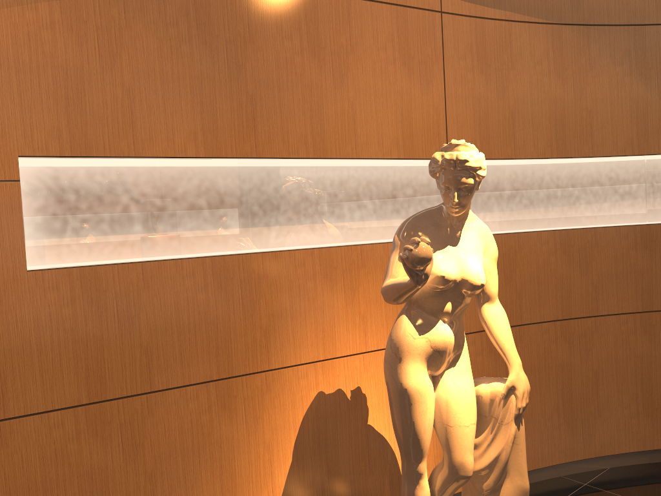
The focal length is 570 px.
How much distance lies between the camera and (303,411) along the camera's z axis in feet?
8.43

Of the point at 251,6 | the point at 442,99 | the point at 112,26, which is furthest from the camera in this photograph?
the point at 442,99

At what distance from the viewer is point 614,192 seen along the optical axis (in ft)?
10.9

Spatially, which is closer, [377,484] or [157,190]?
[157,190]

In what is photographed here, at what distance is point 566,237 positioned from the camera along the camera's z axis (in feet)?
10.7

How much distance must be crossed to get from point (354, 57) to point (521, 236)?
4.43 ft

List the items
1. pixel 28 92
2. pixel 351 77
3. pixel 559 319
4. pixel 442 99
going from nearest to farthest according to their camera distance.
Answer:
pixel 28 92, pixel 351 77, pixel 442 99, pixel 559 319

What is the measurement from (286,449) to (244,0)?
1.94 meters

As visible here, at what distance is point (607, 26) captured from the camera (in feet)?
10.7

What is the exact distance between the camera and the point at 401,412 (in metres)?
2.16

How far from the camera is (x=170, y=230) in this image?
228 centimetres

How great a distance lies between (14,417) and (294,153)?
1484 mm

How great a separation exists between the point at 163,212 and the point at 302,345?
2.76 feet

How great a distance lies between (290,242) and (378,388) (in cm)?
84

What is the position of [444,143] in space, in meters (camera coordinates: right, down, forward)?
(0.58, -0.54, 2.94)

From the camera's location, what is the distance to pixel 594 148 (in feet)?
10.8

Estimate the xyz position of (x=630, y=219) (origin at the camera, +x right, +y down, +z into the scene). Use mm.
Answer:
(1755, -164, 3343)

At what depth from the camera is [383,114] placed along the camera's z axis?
275cm

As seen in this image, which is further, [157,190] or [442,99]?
[442,99]

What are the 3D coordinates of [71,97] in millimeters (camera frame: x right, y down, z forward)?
(-948, -551, 2093)

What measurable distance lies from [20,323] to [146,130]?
840mm

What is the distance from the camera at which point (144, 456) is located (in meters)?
2.24

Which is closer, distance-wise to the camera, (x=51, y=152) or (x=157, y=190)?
(x=51, y=152)
